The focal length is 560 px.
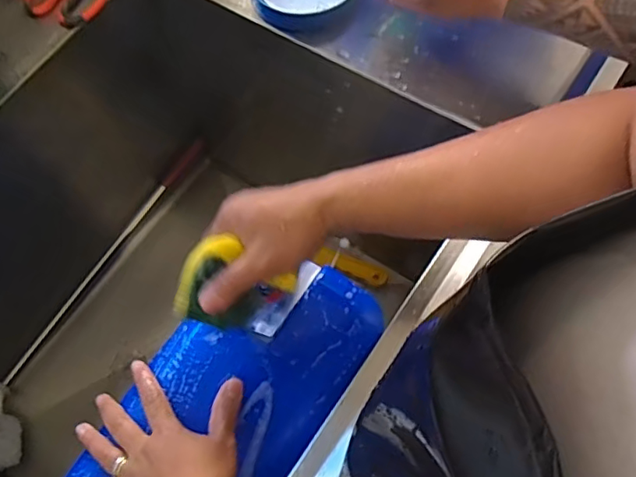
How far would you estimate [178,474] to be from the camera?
39.6 centimetres

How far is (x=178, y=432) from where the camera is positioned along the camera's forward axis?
43.2cm

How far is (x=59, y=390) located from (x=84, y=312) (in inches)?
5.05

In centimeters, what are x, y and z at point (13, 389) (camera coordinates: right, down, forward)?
(-47.5, 23.5, 82.4)

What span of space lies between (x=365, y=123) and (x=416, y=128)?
6.6cm

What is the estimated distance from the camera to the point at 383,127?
62.7 cm

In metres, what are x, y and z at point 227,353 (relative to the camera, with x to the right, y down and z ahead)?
(-0.080, 0.103, 0.484)

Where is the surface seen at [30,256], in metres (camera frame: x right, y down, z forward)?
(-0.460, 0.029, 0.865)

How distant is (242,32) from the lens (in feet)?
2.136

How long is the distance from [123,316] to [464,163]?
25.81 inches

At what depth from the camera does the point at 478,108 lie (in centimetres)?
57.1

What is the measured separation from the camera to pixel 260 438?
0.473 metres

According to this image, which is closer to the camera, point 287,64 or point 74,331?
point 287,64

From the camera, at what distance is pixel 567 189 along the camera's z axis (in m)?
0.359

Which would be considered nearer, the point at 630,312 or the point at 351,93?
the point at 630,312

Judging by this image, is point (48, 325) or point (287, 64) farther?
point (48, 325)

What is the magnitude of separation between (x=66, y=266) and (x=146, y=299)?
0.157 metres

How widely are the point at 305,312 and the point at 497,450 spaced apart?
0.353m

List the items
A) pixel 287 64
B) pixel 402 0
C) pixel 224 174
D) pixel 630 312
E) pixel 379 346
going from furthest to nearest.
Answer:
pixel 224 174 → pixel 287 64 → pixel 402 0 → pixel 379 346 → pixel 630 312

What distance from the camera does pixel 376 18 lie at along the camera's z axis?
637 mm

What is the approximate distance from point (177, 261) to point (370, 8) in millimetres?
475

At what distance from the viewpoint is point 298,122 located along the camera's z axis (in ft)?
2.500

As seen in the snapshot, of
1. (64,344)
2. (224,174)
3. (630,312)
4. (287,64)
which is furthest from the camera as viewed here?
(224,174)
